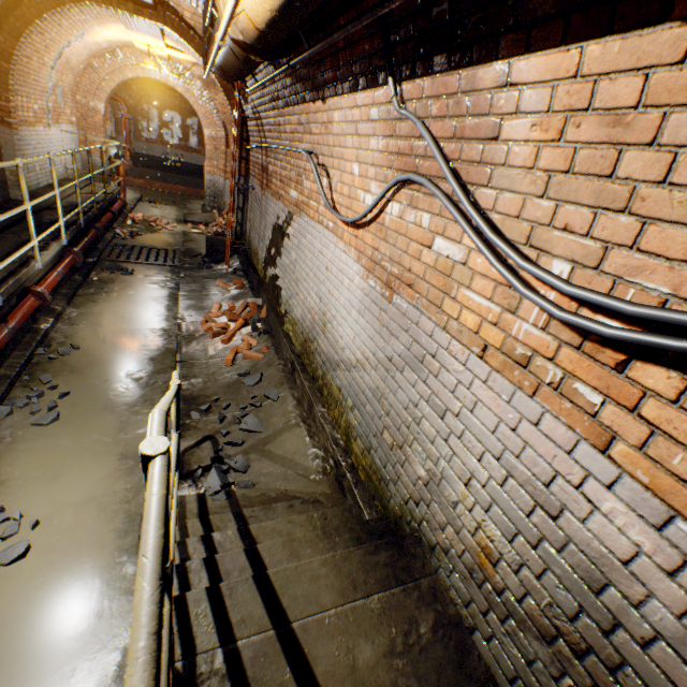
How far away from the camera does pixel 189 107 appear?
23531mm

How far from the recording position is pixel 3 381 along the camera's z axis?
3.79 meters

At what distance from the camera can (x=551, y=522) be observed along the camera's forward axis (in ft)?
4.52

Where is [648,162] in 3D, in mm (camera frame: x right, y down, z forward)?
(896, -531, 1008)

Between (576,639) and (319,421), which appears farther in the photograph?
(319,421)

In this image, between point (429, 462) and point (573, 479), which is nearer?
point (573, 479)

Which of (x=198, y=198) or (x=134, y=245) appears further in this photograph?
(x=198, y=198)

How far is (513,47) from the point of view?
1.31 m

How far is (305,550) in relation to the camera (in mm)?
2156

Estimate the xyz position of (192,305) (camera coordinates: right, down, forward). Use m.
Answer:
(-2.82, -0.71, 6.42)

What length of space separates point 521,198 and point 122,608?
3451 millimetres

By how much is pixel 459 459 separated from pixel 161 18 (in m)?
9.12

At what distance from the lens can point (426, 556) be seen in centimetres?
210

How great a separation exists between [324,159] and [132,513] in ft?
12.2

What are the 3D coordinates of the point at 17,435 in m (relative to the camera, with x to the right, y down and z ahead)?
(-3.21, 0.90, 3.38)

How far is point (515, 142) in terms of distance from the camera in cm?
141

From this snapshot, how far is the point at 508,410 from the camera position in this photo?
5.10ft

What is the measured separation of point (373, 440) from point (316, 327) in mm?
1619

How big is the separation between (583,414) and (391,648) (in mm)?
1433

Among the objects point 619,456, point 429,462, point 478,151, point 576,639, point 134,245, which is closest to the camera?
point 619,456

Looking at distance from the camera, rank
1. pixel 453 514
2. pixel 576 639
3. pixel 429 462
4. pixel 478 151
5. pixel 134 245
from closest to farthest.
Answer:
pixel 576 639 → pixel 478 151 → pixel 453 514 → pixel 429 462 → pixel 134 245

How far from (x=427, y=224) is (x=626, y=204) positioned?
105cm

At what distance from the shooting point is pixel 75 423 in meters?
3.65
